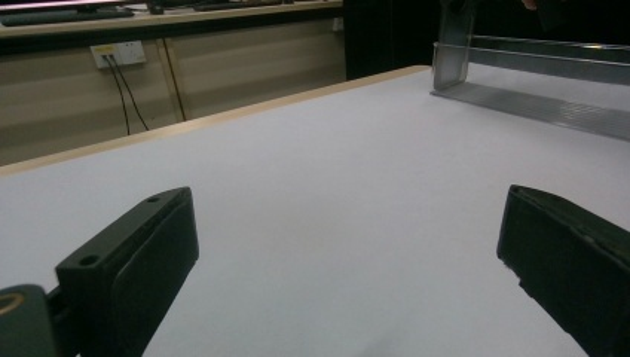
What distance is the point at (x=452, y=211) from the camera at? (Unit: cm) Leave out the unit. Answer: 24.6
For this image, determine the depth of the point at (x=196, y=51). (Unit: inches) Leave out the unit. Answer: 55.7
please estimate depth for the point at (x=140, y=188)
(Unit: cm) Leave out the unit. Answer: 29.6
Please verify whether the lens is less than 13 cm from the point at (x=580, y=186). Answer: No.
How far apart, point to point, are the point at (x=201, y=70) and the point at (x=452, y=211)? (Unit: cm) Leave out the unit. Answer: 145.8
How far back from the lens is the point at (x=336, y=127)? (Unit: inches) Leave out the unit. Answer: 15.8
